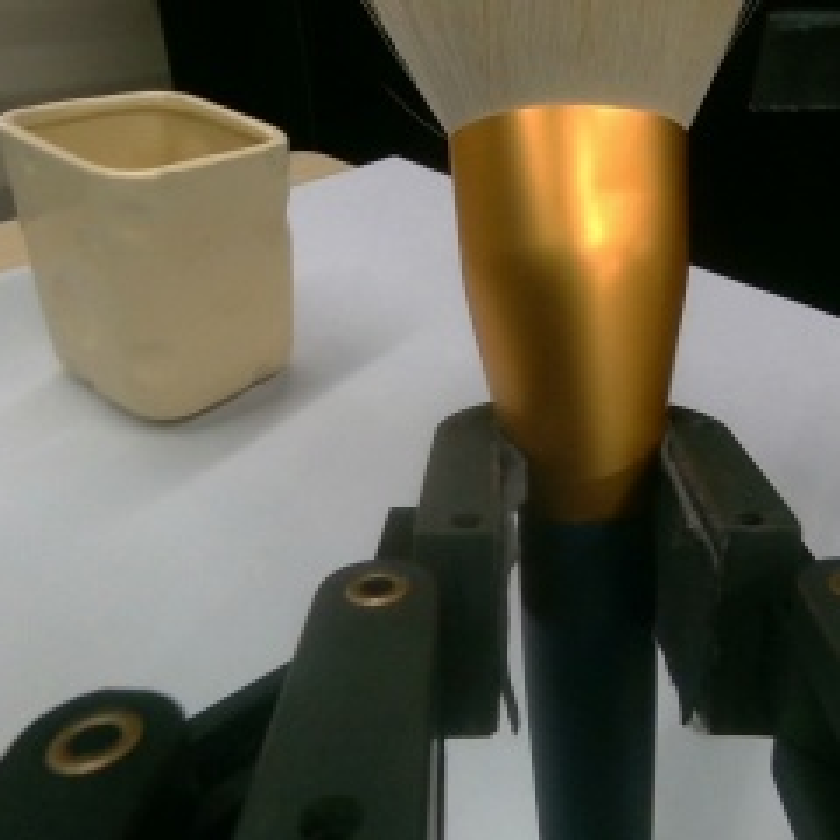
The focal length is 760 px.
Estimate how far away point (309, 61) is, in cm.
117.2
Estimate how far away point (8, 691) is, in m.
0.214
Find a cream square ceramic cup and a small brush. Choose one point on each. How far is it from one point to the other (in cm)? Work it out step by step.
Cream square ceramic cup: pixel (145, 341), depth: about 28.5 cm
Small brush: pixel (561, 82), depth: about 7.4 cm
Offset across the image: about 14.1 cm
Depth offset = 28.5 - 7.4 = 21.1 cm
Total distance = sqrt(offset across the image^2 + depth offset^2) = sqrt(14.1^2 + 21.1^2) = 25.4 cm
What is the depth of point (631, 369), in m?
0.080
